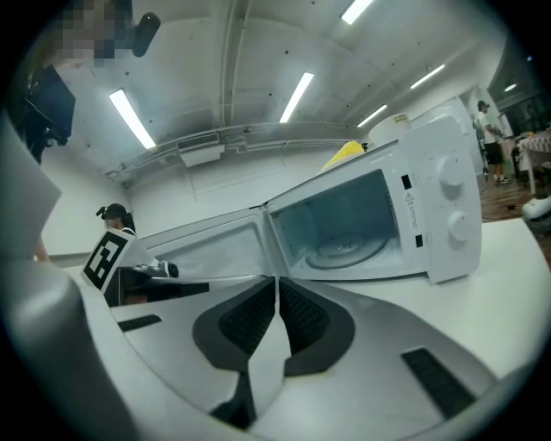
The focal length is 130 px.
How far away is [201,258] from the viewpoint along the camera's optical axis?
0.230 metres

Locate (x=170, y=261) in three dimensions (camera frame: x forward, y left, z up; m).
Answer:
(0.187, 0.192, -0.078)

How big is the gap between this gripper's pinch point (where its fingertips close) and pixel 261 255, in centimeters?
22.3

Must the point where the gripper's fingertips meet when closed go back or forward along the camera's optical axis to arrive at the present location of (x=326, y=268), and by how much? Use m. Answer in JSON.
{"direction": "forward", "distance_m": 0.172}

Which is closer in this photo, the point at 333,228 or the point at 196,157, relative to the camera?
the point at 333,228

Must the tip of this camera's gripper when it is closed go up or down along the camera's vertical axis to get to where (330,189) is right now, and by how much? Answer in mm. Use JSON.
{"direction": "up", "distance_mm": 108}

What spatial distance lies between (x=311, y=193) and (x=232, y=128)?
310.4 cm

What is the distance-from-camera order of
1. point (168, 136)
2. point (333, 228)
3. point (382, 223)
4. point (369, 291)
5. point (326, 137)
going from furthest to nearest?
point (326, 137)
point (168, 136)
point (333, 228)
point (382, 223)
point (369, 291)

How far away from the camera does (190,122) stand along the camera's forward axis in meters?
2.008

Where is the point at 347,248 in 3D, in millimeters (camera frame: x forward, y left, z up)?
(338, -199, -86)

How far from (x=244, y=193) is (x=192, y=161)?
1494 millimetres

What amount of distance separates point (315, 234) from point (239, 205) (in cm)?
275.0

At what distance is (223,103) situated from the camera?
74.73 inches

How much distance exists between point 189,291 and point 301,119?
420.2cm

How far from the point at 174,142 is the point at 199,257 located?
3168 mm

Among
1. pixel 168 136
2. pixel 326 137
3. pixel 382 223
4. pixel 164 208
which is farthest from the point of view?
pixel 326 137

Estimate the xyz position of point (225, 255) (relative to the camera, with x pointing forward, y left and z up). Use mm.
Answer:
(267, 112, -81)

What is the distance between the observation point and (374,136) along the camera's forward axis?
0.200 meters

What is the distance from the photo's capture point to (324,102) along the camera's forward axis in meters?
2.621

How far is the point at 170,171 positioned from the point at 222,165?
1386mm

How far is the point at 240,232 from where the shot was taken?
30.1 cm

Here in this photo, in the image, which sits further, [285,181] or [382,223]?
[285,181]

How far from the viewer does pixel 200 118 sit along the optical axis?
201.4 cm

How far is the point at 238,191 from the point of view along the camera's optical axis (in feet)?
10.071

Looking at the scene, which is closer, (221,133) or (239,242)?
(239,242)

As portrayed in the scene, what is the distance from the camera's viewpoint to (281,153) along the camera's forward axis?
346.0cm

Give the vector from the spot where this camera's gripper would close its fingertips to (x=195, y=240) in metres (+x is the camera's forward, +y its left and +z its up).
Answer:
(0.114, 0.147, 0.010)
